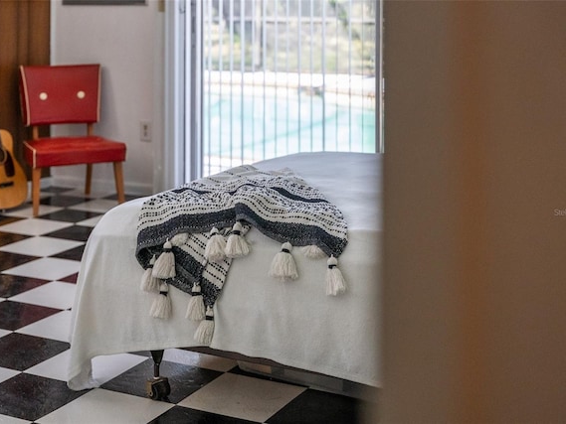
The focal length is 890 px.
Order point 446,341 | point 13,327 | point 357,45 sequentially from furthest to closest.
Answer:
1. point 357,45
2. point 13,327
3. point 446,341

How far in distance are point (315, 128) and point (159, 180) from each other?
106 cm

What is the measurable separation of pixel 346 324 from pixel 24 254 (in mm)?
2441

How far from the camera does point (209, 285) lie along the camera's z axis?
90.2 inches

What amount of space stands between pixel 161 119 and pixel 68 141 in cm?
59

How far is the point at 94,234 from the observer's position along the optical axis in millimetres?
2453

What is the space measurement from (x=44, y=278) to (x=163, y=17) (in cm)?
227

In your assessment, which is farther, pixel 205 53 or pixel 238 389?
pixel 205 53

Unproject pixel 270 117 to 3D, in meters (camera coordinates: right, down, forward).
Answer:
(-0.08, -0.57, 5.42)

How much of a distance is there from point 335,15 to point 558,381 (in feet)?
16.4

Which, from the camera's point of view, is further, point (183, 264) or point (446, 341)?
point (183, 264)

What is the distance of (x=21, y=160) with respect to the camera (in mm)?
5814

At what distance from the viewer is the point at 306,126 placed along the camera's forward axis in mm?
5362

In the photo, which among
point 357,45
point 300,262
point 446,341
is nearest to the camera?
point 446,341

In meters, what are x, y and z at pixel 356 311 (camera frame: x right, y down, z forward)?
(0.18, 0.24, 2.16)

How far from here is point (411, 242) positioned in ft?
1.21

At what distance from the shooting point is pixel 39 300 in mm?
3488

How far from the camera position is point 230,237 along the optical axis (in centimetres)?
224

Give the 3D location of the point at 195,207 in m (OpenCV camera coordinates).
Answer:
(-0.23, -0.01, 2.38)

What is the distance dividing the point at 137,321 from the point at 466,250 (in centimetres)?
213

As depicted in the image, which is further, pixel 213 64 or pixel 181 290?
pixel 213 64

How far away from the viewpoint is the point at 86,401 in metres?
2.49

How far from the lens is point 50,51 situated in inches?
234
